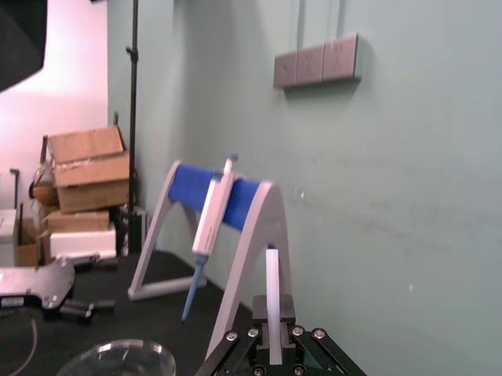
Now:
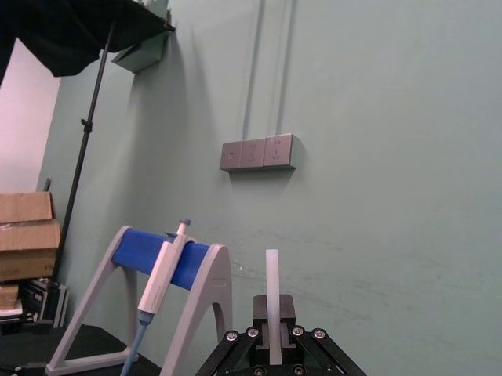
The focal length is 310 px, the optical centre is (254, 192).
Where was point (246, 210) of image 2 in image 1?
[305, 132]
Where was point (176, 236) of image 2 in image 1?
[222, 175]
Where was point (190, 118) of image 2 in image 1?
[237, 30]
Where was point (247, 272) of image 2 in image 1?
[309, 199]
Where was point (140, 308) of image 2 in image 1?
[193, 249]
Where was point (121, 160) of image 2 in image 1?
[174, 86]
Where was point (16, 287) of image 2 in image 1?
[107, 213]
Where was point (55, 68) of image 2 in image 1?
out of view
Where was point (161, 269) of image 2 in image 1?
[210, 210]
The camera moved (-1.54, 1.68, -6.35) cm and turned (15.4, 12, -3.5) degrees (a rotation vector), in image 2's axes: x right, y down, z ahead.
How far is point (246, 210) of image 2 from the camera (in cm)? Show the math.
Match in image 1: (305, 132)
Lens distortion: small
Without the rotation = (305, 132) rotated by (-15.4, -12, 3.5) degrees = (240, 218)
Disparity in y = 218 - 210 = 8 px, too small to triangulate
Estimated depth ≈ 92.1 cm
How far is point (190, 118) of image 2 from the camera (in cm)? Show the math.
Match in image 1: (237, 30)
Lens distortion: small
Without the rotation = (237, 30) rotated by (-15.4, -12, 3.5) degrees = (182, 120)
Disparity in x = 182 - 190 = -8 px, too small to triangulate
Estimated depth ≈ 119.5 cm
